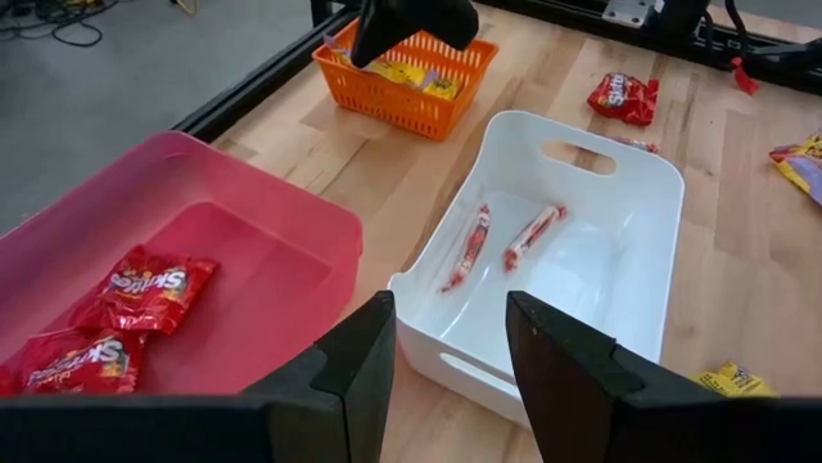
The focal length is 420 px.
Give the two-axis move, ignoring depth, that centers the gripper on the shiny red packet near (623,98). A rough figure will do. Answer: right 21 cm / up 4 cm
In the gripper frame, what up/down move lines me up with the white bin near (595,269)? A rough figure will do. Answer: down 8 cm
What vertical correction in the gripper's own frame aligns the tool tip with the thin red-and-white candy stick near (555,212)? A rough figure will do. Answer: down 4 cm
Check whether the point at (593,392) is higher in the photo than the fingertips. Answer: no
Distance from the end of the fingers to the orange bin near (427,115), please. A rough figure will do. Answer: approximately 31 cm
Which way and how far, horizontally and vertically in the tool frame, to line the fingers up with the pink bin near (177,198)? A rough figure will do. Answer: left 21 cm / down 3 cm
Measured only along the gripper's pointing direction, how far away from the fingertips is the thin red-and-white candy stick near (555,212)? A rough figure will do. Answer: approximately 23 cm
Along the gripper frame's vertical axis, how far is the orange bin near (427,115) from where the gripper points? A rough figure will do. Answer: up 3 cm
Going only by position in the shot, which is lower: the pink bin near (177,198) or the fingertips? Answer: the fingertips
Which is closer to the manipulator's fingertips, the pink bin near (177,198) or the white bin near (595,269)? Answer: the white bin
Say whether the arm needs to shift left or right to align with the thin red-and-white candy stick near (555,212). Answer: right
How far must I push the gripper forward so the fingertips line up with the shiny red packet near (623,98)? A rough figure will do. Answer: approximately 36 cm
